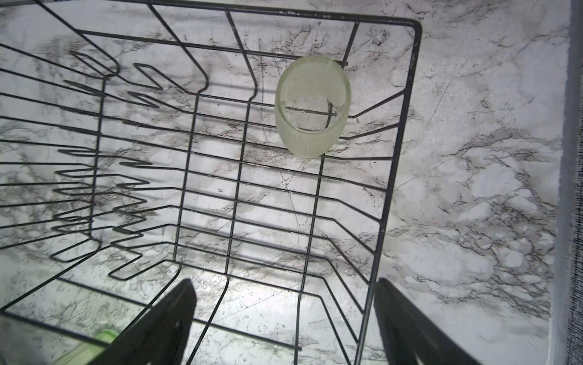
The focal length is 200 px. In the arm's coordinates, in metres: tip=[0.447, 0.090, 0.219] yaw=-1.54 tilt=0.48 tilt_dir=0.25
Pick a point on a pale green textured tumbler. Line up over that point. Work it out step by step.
Pale green textured tumbler: at (312, 93)
Going straight down, the gripper lands at: (296, 212)
Gap right in the picture ≈ 0.017 m
Gap up in the picture ≈ 0.108 m
Picture right, in the arm's axes = (cos(yaw), sin(yaw)) = (cos(-1.54), sin(-1.54)) = (0.031, -1.000)
Picture up, in the arm's axes = (-sin(yaw), cos(yaw)) = (1.000, 0.031)
Move = gap right × picture right + gap up × picture up = 0.017 × (0.031, -1.000) + 0.108 × (1.000, 0.031) = (0.109, -0.014) m
Goal = tip + move = (0.447, 0.090) + (0.109, -0.014) = (0.556, 0.076) m
Distance to move = √(0.109² + (-0.014)²) = 0.110 m
Lined up before the move (within 0.02 m)? 0.110 ≥ 0.02, so no
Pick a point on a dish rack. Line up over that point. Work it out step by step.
Dish rack: at (156, 188)
Going straight down, the gripper lands at: (296, 212)
Gap right in the picture ≈ -0.219 m
Gap up in the picture ≈ 0.031 m
Picture right, in the arm's axes = (cos(yaw), sin(yaw)) = (cos(-1.54), sin(-1.54)) = (0.031, -1.000)
Picture up, in the arm's axes = (-sin(yaw), cos(yaw)) = (1.000, 0.031)
Move = gap right × picture right + gap up × picture up = -0.219 × (0.031, -1.000) + 0.031 × (1.000, 0.031) = (0.024, 0.220) m
Goal = tip + move = (0.447, 0.090) + (0.024, 0.220) = (0.471, 0.310) m
Distance to move = √(0.024² + 0.220²) = 0.221 m
Lined up before the move (within 0.02 m)? 0.221 ≥ 0.02, so no
